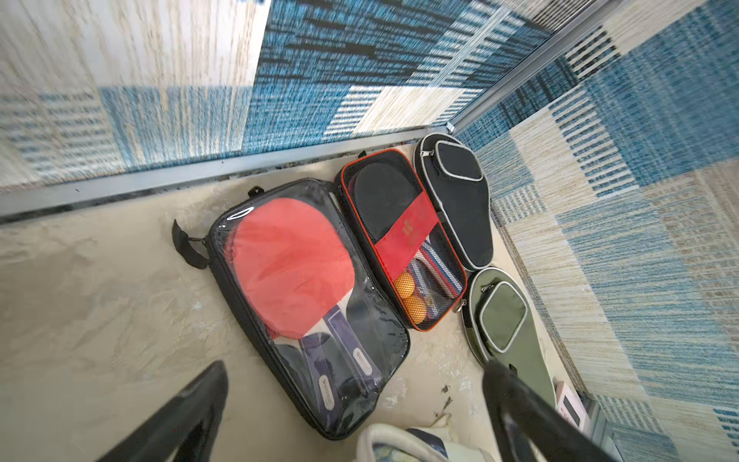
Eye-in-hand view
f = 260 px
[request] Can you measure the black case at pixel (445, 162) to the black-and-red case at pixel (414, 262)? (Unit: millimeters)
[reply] approx 220 millimeters
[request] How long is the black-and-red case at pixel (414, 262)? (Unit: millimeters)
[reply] Roughly 269 millimeters at its longest.
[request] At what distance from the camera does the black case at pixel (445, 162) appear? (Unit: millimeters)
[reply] Around 513 millimeters.
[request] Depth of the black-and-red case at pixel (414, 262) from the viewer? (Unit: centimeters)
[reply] Roughly 40.2 centimeters from the viewpoint.
